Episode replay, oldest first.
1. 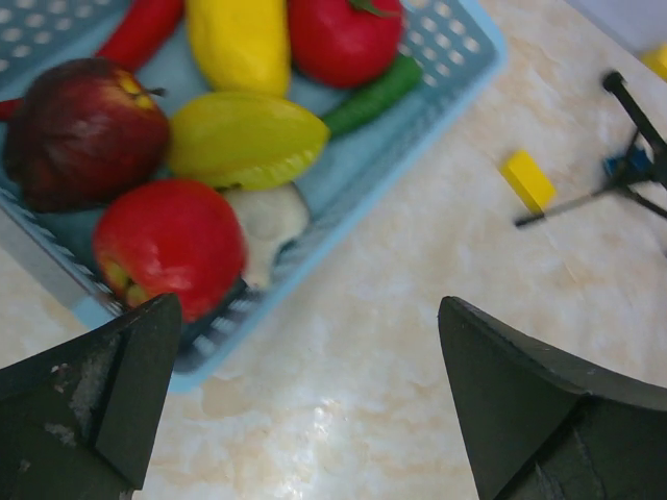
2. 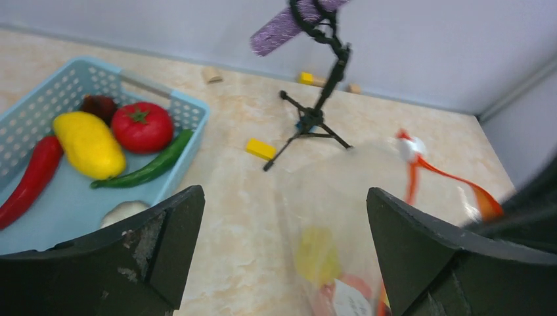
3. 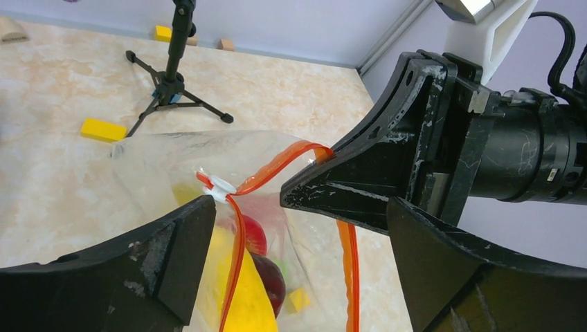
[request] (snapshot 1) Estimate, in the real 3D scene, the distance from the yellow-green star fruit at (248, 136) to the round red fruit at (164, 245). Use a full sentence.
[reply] The yellow-green star fruit at (248, 136) and the round red fruit at (164, 245) sit about 3.2 inches from each other.
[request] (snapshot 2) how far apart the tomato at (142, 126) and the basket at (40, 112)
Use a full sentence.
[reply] A straight line from the tomato at (142, 126) to the basket at (40, 112) would be 5.1 inches long.
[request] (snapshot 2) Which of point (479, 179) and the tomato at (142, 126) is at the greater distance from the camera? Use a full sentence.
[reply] Measured from the camera, the farther of point (479, 179) and the tomato at (142, 126) is point (479, 179).
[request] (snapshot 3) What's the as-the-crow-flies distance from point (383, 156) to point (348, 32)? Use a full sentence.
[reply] The segment joining point (383, 156) and point (348, 32) has a length of 26.2 inches.
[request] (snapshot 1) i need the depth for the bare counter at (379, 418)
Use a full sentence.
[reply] The bare counter at (379, 418) is at a depth of 12.8 inches.
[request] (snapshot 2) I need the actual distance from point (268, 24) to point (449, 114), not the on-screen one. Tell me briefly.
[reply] Going straight from point (268, 24) to point (449, 114) covers 23.2 inches.
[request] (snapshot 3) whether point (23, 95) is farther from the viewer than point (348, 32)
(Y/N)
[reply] N
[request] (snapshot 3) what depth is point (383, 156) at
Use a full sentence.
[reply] The estimated depth of point (383, 156) from the camera is 6.6 inches.
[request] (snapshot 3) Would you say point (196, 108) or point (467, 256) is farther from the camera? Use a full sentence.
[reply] Comparing how far point (196, 108) and point (467, 256) are from the camera, the farther is point (196, 108).
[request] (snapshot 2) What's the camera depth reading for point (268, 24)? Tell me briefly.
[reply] Point (268, 24) lies at roughly 16.2 inches from the camera.
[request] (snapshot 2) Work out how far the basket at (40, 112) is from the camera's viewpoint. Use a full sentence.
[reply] The basket at (40, 112) lies at roughly 14.8 inches from the camera.
